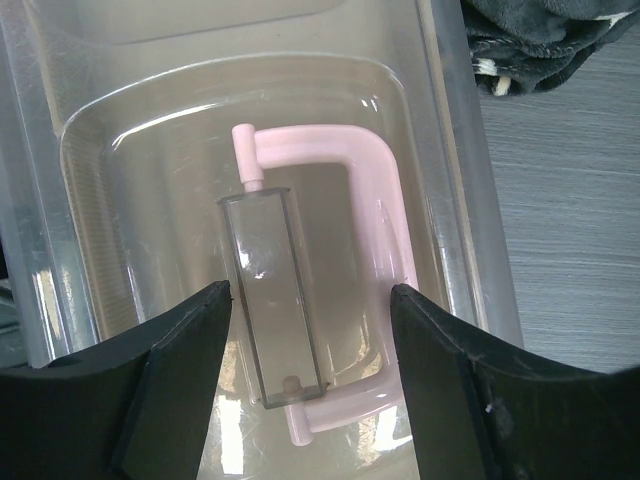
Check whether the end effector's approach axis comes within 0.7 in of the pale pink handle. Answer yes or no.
no
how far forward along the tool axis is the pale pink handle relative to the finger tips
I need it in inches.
1.4 in
